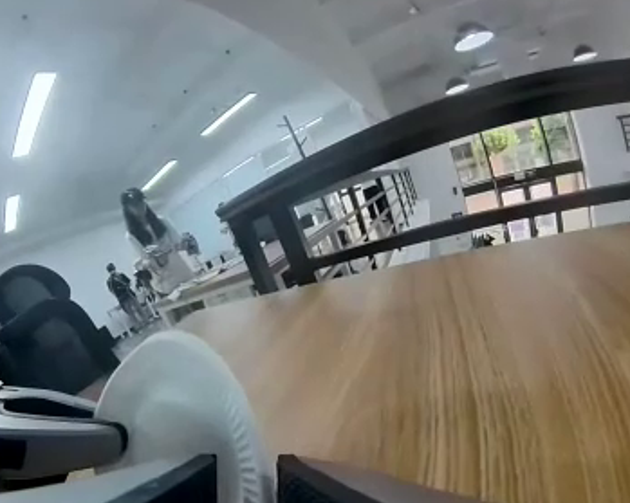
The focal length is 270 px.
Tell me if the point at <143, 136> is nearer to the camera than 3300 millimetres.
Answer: No
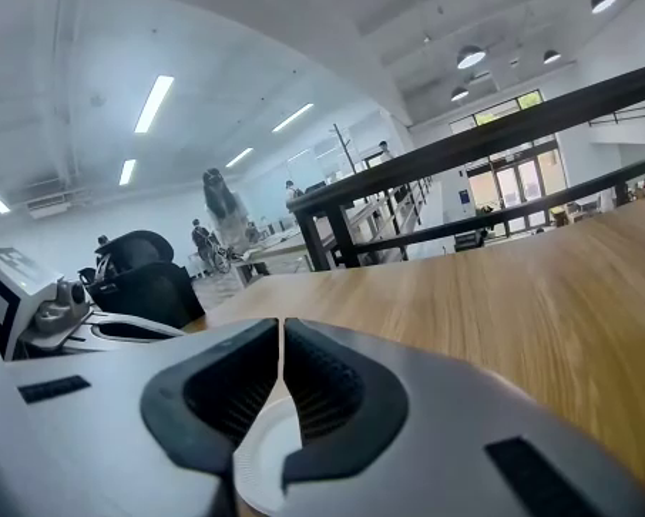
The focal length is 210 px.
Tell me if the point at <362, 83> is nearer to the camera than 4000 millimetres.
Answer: Yes
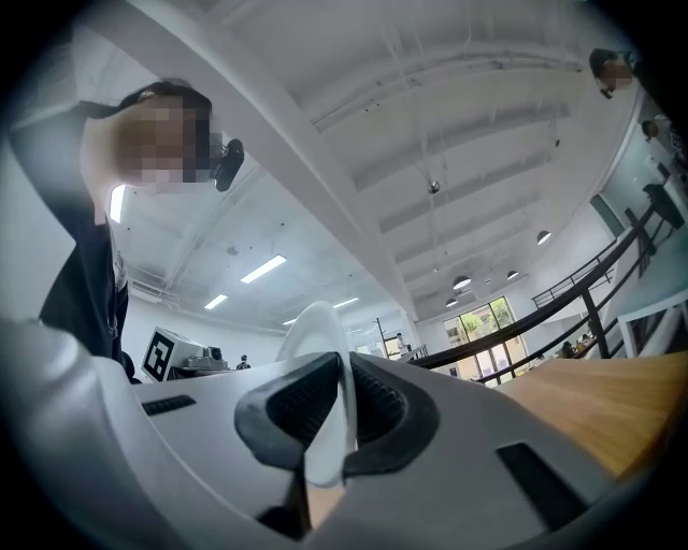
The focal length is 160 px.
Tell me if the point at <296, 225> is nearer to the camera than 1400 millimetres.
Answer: No
